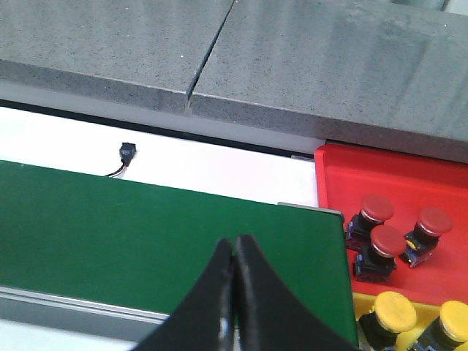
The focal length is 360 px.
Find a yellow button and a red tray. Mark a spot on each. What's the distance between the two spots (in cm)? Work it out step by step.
Yellow button: pixel (395, 312), depth ≈ 32.0 cm
Red tray: pixel (352, 172), depth ≈ 55.8 cm
Difference across the image ≈ 12.7 cm
Depth difference = 55.8 − 32.0 = 23.8 cm
Distance = √(difference across the image² + depth difference²) = √(12.7² + 23.8²) = 27.0 cm
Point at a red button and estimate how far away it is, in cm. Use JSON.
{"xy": [434, 219], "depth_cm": 40.4}
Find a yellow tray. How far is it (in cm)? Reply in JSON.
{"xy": [428, 312], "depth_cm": 37.6}
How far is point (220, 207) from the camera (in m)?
0.397
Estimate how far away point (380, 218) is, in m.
0.403
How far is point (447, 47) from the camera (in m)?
0.734
